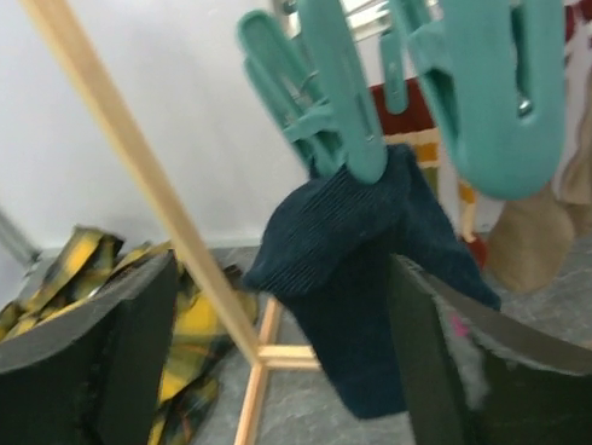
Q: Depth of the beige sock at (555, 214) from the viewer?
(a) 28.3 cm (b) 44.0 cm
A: b
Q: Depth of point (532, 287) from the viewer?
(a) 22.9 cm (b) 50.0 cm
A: b
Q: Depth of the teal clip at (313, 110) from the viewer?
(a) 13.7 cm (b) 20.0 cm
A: a
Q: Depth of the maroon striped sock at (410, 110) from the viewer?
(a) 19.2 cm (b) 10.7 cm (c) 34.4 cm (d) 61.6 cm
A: c
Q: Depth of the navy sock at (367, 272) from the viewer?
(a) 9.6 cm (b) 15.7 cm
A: b
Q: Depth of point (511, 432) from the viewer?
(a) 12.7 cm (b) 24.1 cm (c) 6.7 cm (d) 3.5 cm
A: c
